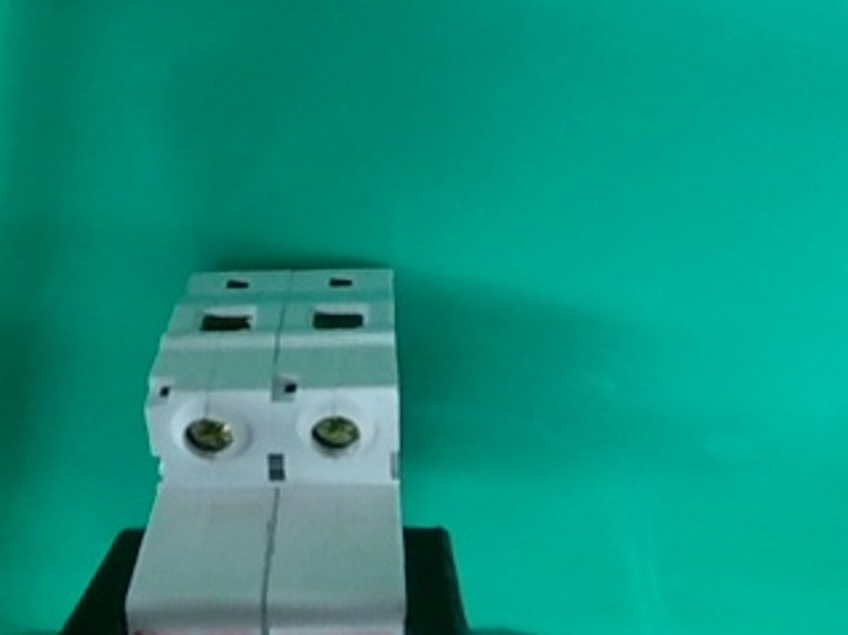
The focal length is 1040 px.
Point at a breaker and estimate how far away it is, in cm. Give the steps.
Position in the image: (268, 596)
Edges: (141, 562), (402, 553)
Span in the image = sqrt((402 - 141)**2 + (562 - 553)**2) = 261 px
True span ~ 3.5 cm
Depth = focal length * true span / span in the image = 1040 * 3.5 / 261 = 13.9 cm
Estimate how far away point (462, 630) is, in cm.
12.7
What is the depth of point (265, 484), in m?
0.152
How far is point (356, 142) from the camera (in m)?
0.176
